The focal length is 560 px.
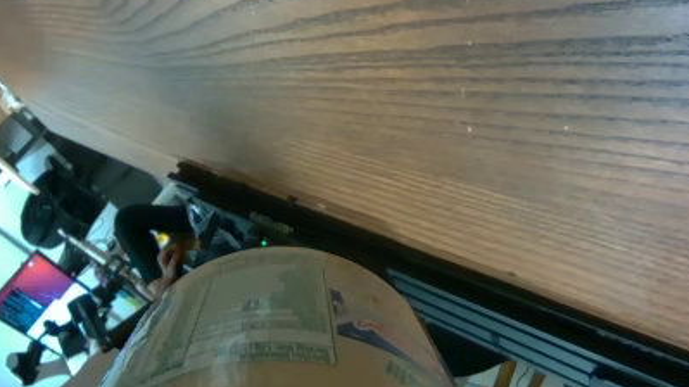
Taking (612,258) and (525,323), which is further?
(525,323)

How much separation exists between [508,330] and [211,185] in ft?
0.885

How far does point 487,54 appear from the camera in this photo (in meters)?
0.195

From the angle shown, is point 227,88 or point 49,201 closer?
point 227,88

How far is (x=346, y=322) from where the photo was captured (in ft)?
0.273

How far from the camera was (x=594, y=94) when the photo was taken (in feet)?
0.599

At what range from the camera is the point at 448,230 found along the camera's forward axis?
30.8 centimetres

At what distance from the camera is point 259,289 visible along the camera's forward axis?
9.0 centimetres

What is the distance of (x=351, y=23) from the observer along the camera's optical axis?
8.78 inches

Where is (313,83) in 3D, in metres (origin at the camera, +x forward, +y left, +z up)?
(0.273, 0.016, 0.052)

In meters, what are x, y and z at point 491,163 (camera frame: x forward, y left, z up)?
(0.241, -0.061, 0.012)

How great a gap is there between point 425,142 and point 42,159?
4.345 meters

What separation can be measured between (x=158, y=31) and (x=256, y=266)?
27.0cm

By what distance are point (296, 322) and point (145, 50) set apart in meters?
0.321

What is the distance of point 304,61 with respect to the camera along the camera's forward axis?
26.2cm

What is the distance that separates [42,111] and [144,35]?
447 mm

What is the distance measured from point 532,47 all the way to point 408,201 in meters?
0.139

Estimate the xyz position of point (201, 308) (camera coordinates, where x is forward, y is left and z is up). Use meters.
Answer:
(0.087, 0.023, -0.018)

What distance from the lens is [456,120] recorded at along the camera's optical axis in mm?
231

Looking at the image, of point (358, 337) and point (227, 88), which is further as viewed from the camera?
point (227, 88)

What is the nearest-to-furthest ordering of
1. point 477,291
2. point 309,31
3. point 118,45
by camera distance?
point 309,31
point 477,291
point 118,45

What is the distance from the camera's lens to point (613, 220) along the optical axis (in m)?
0.223

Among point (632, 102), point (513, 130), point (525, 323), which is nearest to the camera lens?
point (632, 102)
